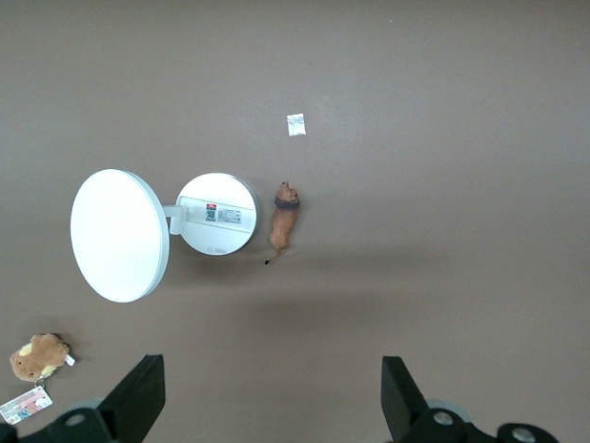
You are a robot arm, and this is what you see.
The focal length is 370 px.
checking depth order, the tag at [26, 405] or point [523, 430] nearer the camera? Use a full sentence.

Comparing how far the tag at [26, 405] and point [523, 430] are from the camera, the nearer is point [523, 430].

What's the camera's distance to point [101, 365]? Use a full sentence.

In this image, the depth of point [101, 365] is roughly 60.1 centimetres.

Estimate the distance that separates point [473, 369] and the tag at [26, 405]. Use a full sentence.

Measured in 3D, the distance from point [473, 369] to the tag at [26, 405] is 72.6 centimetres.

Measure how far point [576, 162] and point [101, 365] are from each other. Use a full sentence.

The distance separating point [576, 162] and point [101, 365] is roughly 79.4 centimetres.

Checking: how far is point [473, 369] from my camera right now? Use a full sentence.

In this image, the depth of point [473, 369] is roughly 56.8 centimetres.

distance camera point [434, 11]
Use a full sentence.

Relative to the camera, point [434, 11] sits at a depth of 51.3 centimetres.

Give me the depth of point [576, 162]. Use a full sentence.

Point [576, 162] is at a depth of 52.5 centimetres.

Roughly how far is point [422, 387] from point [434, 11] in the actual scene? Use a full sentence.

A string stretched from point [422, 387] to point [434, 11] would measure 55.7 centimetres.

